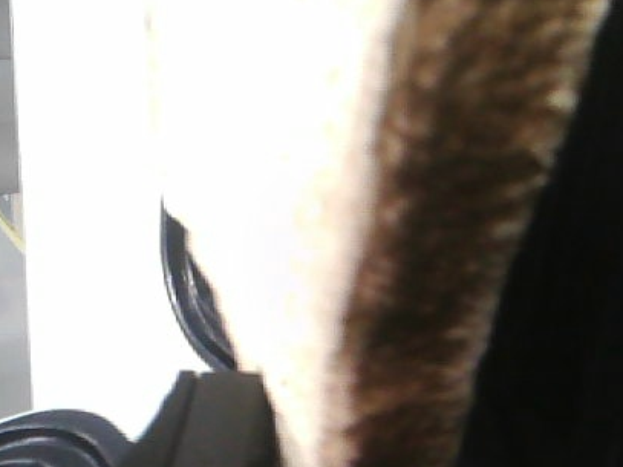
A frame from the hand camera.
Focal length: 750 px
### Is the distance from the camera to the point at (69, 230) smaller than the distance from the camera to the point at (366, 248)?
no

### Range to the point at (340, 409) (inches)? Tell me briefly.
The distance between the lens and the point at (340, 409) is 3.2 inches.

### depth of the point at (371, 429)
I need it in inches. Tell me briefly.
The point at (371, 429) is at a depth of 3.2 inches.

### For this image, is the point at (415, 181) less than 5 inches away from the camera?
yes

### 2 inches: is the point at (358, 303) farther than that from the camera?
yes

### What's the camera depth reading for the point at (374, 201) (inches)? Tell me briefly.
The point at (374, 201) appears at a camera distance of 2.7 inches.

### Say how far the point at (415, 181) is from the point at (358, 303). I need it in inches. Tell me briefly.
The straight-line distance between the point at (415, 181) and the point at (358, 303) is 0.6 inches.

